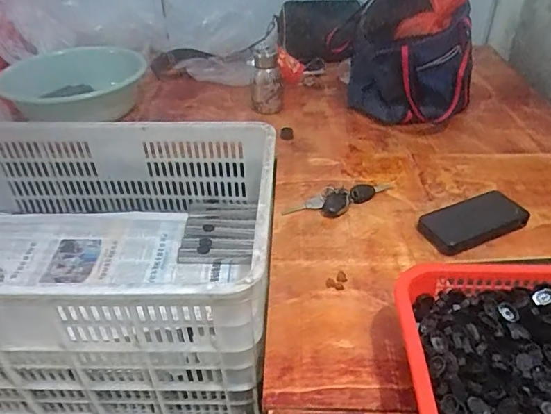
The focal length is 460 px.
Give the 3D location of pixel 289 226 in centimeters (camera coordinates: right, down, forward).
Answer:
(2.0, 3.0, 69.6)

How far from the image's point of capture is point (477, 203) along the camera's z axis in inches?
27.27

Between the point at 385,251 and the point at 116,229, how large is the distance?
1.629 ft

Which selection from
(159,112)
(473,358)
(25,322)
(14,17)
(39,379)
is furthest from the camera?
(14,17)

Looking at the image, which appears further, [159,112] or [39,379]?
[159,112]

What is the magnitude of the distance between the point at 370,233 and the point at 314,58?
22.50 inches

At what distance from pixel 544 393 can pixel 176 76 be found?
3.071 feet

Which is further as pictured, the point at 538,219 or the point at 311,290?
the point at 538,219

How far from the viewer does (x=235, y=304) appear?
53.4cm

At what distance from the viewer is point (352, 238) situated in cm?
67.3

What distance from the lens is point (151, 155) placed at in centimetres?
84.6

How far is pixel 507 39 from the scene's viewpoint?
122.6 centimetres

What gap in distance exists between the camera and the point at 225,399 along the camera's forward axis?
654 mm

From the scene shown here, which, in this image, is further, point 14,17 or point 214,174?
point 14,17

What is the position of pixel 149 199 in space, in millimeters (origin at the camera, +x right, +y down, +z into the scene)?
(-252, -16, 921)

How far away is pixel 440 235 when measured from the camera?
25.50 inches

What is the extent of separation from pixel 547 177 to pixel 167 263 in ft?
2.176

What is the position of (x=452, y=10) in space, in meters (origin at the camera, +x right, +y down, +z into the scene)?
(0.319, -0.353, 0.827)

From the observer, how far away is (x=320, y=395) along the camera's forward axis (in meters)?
0.491

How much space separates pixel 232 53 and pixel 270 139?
50.7cm

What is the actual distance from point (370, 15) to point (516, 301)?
0.635m

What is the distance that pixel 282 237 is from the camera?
0.674m

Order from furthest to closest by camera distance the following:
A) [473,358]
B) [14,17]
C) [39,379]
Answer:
[14,17]
[39,379]
[473,358]
